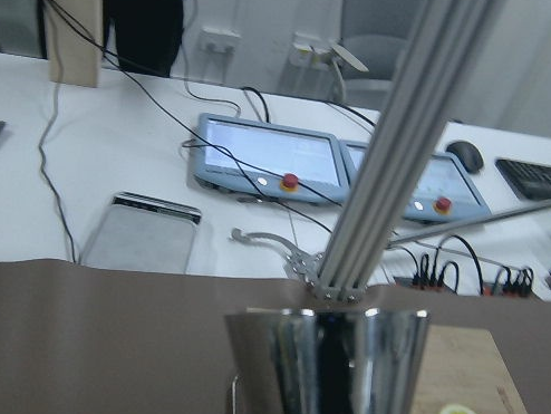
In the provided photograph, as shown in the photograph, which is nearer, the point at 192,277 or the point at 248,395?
the point at 248,395

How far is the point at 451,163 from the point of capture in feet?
3.915

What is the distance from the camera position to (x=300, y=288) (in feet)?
2.198

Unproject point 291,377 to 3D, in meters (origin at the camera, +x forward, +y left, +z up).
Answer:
(0.172, -0.005, -0.057)

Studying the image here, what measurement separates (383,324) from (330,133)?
107.0 cm

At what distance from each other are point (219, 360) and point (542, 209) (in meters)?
0.789

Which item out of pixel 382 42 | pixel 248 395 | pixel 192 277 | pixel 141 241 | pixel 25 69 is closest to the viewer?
pixel 248 395

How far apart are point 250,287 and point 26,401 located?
0.276 m

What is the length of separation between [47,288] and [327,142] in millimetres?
692

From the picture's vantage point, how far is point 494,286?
34.14 inches

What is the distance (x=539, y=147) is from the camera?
4.769 feet

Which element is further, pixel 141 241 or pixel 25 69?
pixel 25 69

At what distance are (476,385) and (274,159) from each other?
570 millimetres

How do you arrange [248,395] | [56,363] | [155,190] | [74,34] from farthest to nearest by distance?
[74,34]
[155,190]
[56,363]
[248,395]

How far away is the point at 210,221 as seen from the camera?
2.905 feet

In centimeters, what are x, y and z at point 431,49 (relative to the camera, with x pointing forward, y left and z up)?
(47.0, -14.1, 14.2)

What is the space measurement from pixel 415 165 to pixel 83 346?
0.396 m

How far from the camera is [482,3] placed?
444 millimetres

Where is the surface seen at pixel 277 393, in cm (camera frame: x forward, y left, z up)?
(17.5, -0.1, -6.3)

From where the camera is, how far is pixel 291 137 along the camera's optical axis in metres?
1.095

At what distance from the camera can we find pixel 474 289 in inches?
34.36

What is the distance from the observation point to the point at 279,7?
2398 mm
